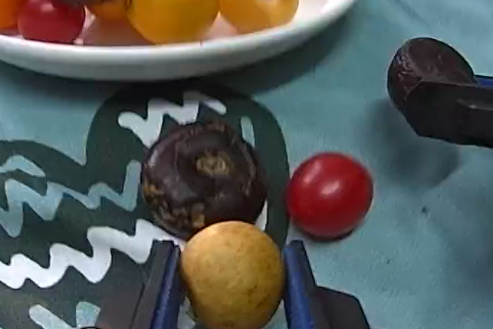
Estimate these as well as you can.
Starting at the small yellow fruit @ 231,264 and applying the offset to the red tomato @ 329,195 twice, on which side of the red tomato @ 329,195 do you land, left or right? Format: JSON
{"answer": "right"}
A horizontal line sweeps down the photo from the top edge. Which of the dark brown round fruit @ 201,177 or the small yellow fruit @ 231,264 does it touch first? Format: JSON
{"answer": "the dark brown round fruit"}
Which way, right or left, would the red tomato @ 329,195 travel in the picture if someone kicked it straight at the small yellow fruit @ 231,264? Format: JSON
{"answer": "left"}
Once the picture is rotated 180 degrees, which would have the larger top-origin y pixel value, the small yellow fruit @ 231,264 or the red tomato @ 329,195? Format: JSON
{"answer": "the red tomato"}
